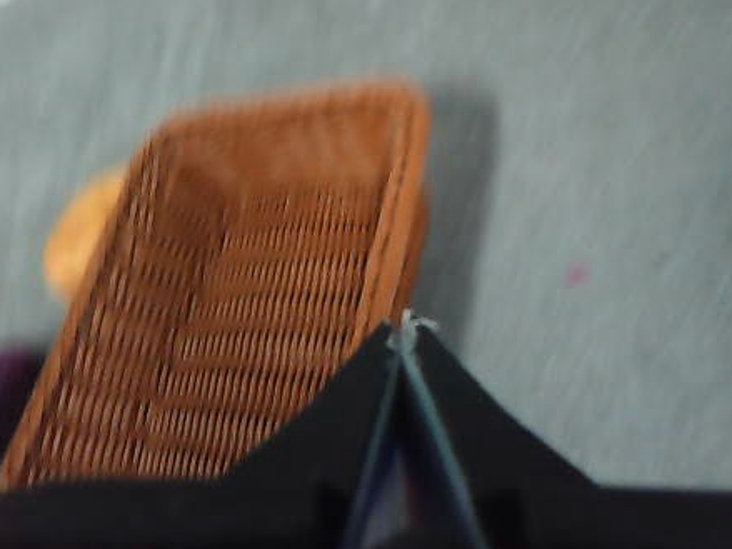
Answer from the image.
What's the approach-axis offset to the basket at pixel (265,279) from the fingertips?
Roughly 24.1 cm ahead of the tips.
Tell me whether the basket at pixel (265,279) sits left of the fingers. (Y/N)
Y
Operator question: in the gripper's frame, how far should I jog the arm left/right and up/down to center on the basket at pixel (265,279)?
Shift 7.6 cm left and 11.5 cm down.
